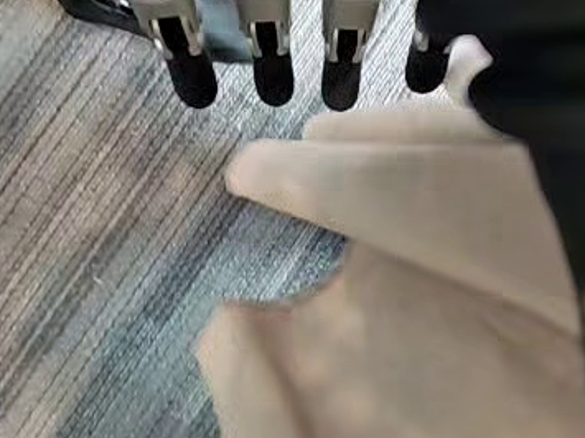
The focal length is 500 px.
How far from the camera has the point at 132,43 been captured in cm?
44.5

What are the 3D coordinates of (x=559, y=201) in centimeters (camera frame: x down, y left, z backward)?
(-0.2, -3.5, -6.5)

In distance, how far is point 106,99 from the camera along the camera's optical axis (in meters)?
0.45

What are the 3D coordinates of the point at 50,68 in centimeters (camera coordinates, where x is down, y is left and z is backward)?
(-13.4, 21.4, -44.0)

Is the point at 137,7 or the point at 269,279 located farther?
the point at 269,279

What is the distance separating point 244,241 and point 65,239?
0.531 feet

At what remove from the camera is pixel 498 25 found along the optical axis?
0.183ft

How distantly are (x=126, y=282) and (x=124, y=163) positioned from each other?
110 millimetres

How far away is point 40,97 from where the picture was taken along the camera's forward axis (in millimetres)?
443

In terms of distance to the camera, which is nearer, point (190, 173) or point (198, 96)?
point (198, 96)

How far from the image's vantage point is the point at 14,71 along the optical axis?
437 mm

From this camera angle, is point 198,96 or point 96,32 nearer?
point 198,96

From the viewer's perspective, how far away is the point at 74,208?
0.46 meters

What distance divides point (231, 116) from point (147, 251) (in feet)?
0.49

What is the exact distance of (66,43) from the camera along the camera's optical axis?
0.44 meters

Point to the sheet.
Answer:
[407, 315]

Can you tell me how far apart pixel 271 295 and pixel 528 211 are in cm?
36.0

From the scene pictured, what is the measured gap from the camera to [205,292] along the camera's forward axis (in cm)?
48.5
